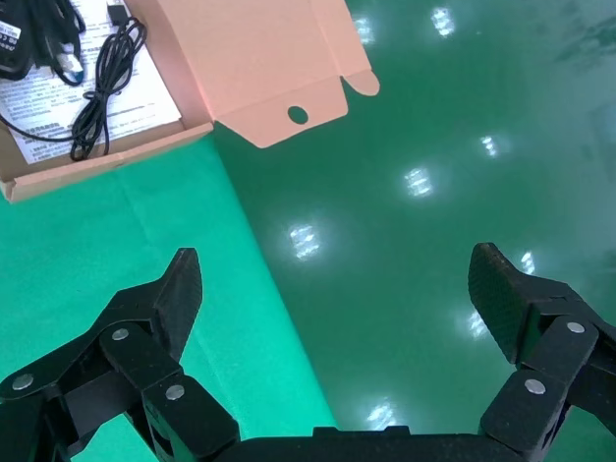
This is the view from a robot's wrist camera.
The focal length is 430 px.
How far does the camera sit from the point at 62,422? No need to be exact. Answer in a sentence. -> In this image, the depth of the point at 62,422 is roughly 0.09 meters.
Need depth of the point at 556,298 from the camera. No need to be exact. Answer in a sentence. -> Looking through the camera, the point at 556,298 is about 0.11 meters away.
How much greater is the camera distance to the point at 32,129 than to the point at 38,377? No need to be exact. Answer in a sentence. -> How much farther the point at 32,129 is than the point at 38,377 from the camera: 0.27 meters.
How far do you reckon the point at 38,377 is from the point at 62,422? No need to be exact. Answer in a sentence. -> The actual distance between the point at 38,377 and the point at 62,422 is close to 0.01 meters.
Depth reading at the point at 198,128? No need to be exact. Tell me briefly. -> The point at 198,128 is at a depth of 0.40 meters.
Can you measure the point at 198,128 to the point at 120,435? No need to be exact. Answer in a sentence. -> From the point at 198,128 to the point at 120,435 it is 0.28 meters.
